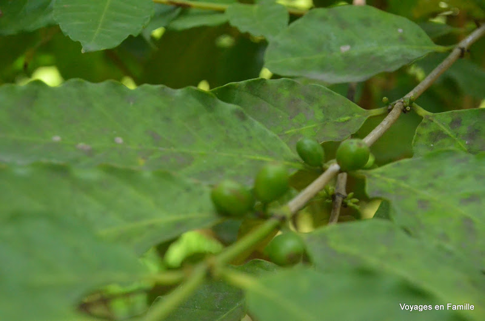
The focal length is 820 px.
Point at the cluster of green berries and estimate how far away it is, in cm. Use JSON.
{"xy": [247, 198], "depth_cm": 25.0}
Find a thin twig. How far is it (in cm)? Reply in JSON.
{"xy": [337, 197], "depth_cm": 30.9}
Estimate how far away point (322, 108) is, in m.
0.330
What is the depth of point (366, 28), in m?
0.369
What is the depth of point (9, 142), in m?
0.261
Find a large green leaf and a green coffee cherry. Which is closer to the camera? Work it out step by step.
Large green leaf: at (346, 44), depth ≈ 36.5 cm
Green coffee cherry: at (231, 198), depth ≈ 24.5 cm
Depths: 24.5 < 36.5
Answer: green coffee cherry
